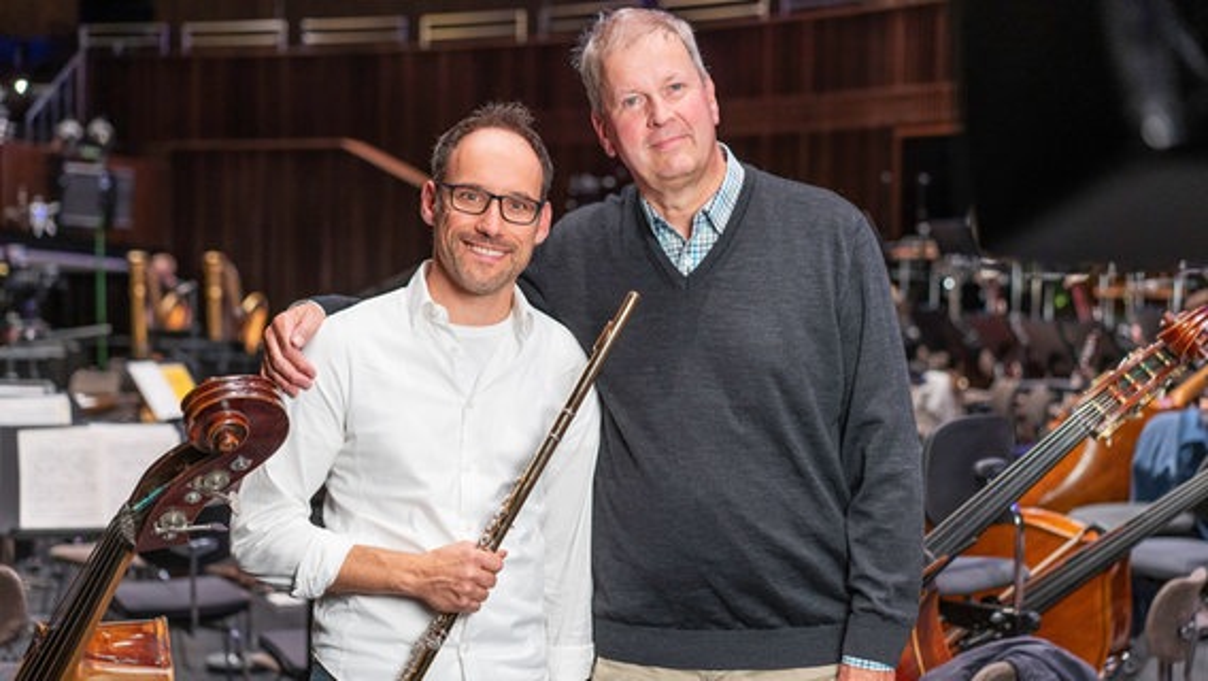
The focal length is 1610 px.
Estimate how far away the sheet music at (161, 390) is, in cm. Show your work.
Edge pixels: (133, 384), (196, 384)
Physical span ≈ 20.7 cm
Span in pixels = 196 − 133 = 63 px
Distance from the camera = focal length × physical span ÷ span in pixels = 1610 × 20.7 ÷ 63 = 529.0 cm
